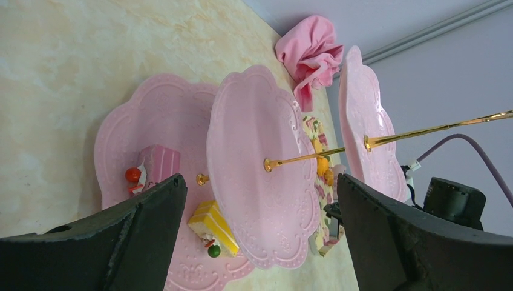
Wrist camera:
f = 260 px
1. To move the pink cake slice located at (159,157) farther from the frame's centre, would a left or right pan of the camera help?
right
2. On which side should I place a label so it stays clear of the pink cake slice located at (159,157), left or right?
right
